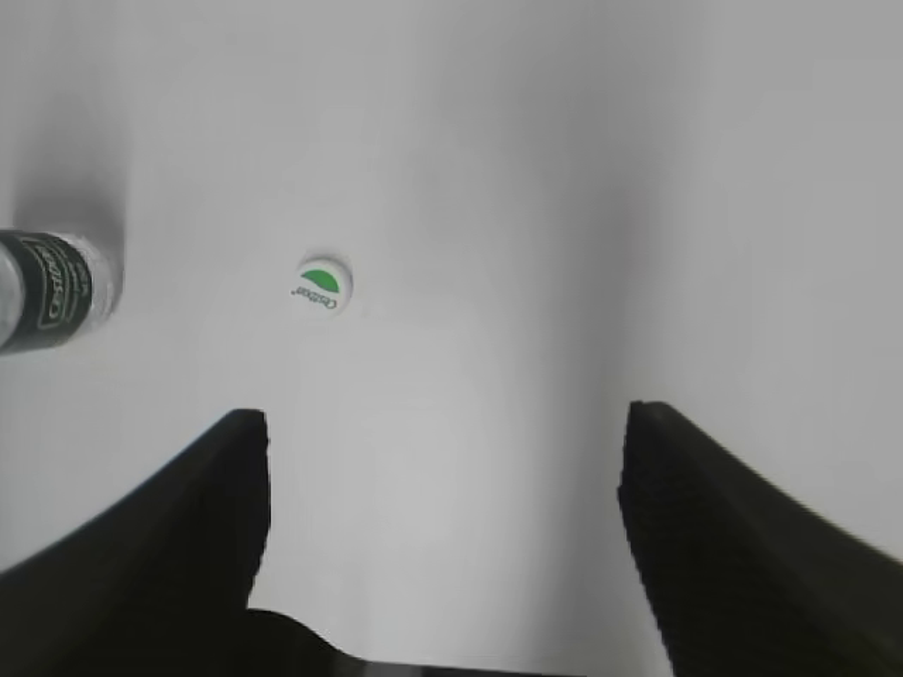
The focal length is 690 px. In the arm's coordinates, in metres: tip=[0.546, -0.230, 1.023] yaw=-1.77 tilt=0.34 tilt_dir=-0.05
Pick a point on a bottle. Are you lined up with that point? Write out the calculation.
Bottle: pixel (58, 278)
Where the gripper would land: (464, 319)
Offset right in the picture: about -0.180 m
Offset up in the picture: about 0.024 m
Picture right, in the arm's axes = (cos(yaw), sin(yaw)) = (cos(-1.77), sin(-1.77)) = (-0.198, -0.980)
Picture up, in the arm's axes = (-sin(yaw), cos(yaw)) = (0.980, -0.198)
Move = offset right * picture right + offset up * picture up = -0.180 * (-0.198, -0.980) + 0.024 * (0.980, -0.198) = (0.059, 0.172) m
New position = tip + move = (0.546, -0.230) + (0.059, 0.172) = (0.605, -0.058) m
Length of the move = sqrt(0.059^2 + 0.172^2) = 0.182 m
Lined up (within 0.02 m)? 0.182 >= 0.02, so no
